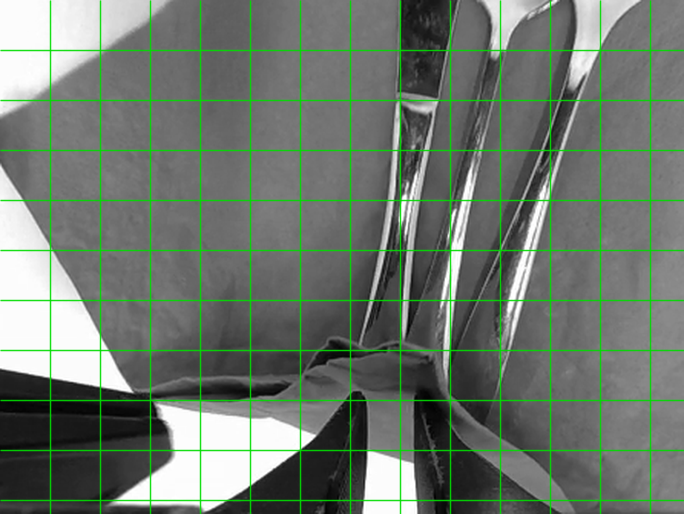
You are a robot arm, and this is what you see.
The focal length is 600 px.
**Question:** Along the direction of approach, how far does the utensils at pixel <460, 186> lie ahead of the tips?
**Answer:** 5.4 centimetres

